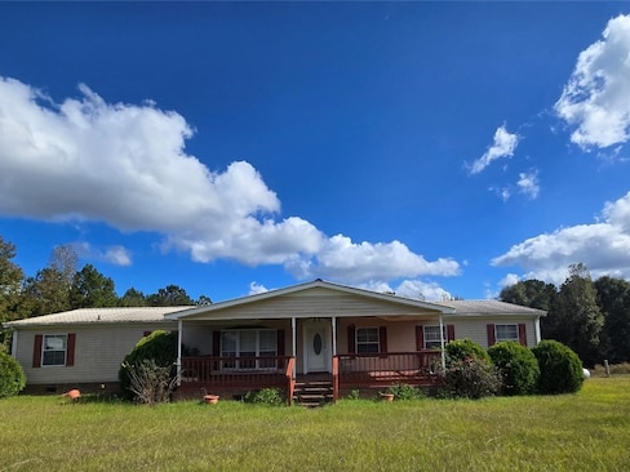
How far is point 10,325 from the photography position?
2026cm

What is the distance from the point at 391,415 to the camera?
1177 cm

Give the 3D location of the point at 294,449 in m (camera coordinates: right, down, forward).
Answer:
(-0.31, 3.34, 8.04)

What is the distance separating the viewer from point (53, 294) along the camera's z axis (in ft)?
115

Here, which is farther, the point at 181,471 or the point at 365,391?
the point at 365,391

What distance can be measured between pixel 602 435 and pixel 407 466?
3.87m

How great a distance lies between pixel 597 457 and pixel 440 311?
977 centimetres

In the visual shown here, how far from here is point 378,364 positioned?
18.3m

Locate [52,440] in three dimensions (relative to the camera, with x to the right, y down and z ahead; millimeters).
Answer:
(-4811, 3758, 9585)

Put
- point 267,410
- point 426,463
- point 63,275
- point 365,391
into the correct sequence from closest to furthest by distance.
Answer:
point 426,463 < point 267,410 < point 365,391 < point 63,275

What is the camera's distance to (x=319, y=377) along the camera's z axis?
17439mm

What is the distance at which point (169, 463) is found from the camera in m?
7.35

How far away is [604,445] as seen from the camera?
7477 millimetres

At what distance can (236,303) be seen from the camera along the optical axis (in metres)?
16.7

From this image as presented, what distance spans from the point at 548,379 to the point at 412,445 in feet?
32.6

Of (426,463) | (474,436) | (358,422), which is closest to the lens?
(426,463)

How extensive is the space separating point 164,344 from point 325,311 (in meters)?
5.36

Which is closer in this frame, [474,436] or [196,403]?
[474,436]

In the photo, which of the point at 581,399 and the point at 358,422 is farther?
the point at 581,399

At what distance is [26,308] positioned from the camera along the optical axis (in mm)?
32183

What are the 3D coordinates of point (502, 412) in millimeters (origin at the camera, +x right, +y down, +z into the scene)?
(4299, 4034, 11604)

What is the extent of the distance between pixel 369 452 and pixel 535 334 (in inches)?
575

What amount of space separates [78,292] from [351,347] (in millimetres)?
26048
